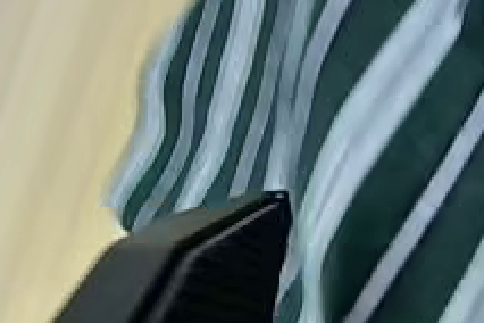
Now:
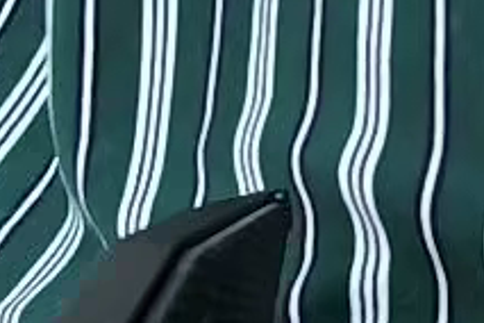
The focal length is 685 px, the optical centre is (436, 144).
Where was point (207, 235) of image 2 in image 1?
on the gripper
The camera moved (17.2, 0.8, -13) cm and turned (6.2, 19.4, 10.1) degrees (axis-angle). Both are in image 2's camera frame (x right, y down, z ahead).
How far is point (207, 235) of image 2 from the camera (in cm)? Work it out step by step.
Match in image 1: it moves with the camera, so can't triangulate
Estimated depth ≈ 7.7 cm
